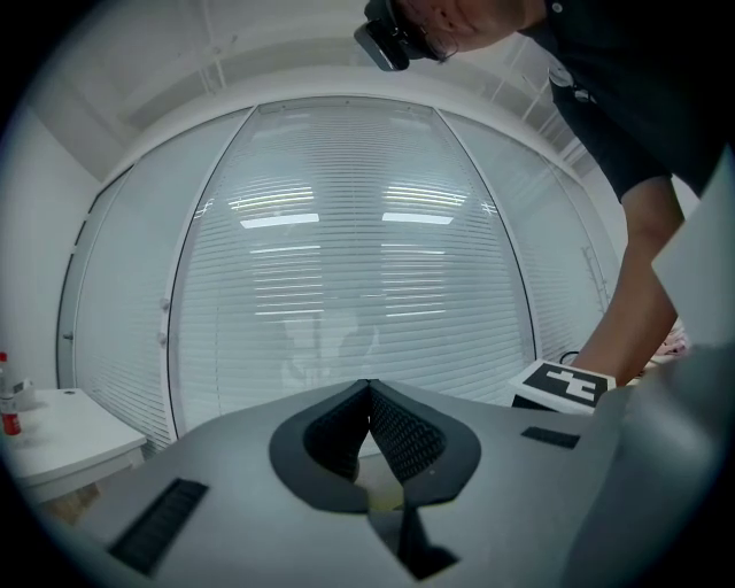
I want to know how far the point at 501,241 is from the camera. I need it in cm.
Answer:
50.5 centimetres
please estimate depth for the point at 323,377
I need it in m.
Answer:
0.356 metres
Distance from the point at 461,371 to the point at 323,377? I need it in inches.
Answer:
13.2 inches
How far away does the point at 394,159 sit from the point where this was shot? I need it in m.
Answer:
0.548 metres
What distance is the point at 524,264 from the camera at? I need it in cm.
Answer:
48.8 centimetres
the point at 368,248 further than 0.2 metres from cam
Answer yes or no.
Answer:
yes
